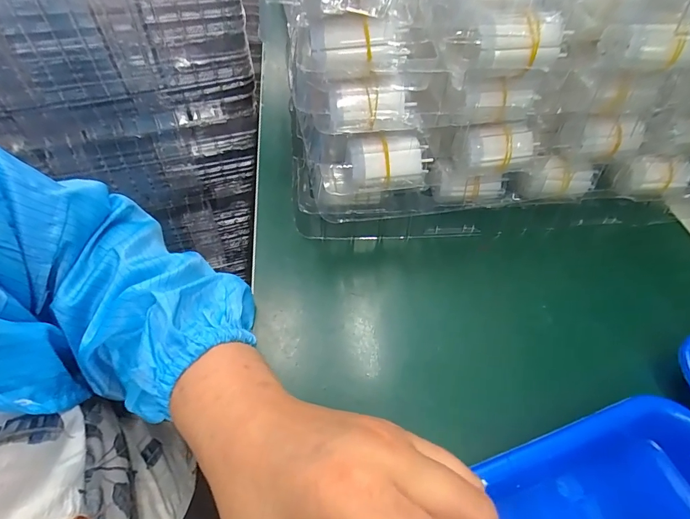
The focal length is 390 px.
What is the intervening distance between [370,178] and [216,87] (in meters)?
0.357

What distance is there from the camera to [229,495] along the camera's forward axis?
17.0 centimetres

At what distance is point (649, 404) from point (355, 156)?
25.0 cm

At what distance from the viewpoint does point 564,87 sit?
0.925ft

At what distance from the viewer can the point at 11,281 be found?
22.2 centimetres

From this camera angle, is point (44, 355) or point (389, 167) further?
point (389, 167)

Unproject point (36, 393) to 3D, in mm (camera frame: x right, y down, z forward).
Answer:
(-159, 69, 205)

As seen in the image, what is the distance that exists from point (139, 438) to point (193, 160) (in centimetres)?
42.5

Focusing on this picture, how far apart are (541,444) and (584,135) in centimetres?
24.6

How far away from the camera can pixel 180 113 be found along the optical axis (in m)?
0.555

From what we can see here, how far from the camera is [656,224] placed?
361 millimetres

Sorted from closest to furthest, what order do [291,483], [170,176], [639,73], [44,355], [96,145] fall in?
[291,483] → [44,355] → [639,73] → [96,145] → [170,176]

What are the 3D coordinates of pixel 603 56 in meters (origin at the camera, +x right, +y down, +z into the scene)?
(0.189, -0.148, 0.280)

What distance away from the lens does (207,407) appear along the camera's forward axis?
196mm

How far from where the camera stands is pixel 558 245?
1.173 ft

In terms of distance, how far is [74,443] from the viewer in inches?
8.62

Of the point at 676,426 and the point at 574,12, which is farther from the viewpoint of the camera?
the point at 574,12

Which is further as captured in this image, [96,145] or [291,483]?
[96,145]

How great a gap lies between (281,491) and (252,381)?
0.222 feet

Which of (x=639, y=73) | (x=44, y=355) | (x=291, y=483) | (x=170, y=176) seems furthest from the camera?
(x=170, y=176)

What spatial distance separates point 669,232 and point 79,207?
48.8cm

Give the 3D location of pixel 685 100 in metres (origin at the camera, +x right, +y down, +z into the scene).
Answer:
(0.264, -0.123, 0.296)

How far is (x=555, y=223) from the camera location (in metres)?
0.351
